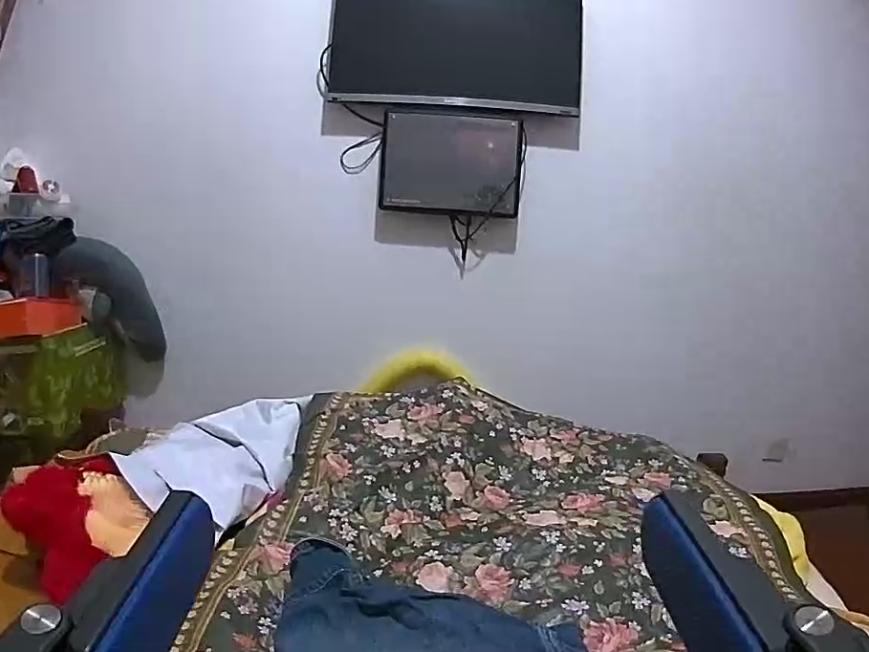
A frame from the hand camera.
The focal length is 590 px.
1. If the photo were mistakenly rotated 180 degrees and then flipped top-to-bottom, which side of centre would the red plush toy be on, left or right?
right
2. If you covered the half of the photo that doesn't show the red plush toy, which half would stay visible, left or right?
left
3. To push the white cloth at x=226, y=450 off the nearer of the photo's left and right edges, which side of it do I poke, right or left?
right
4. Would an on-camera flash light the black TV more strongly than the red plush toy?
no
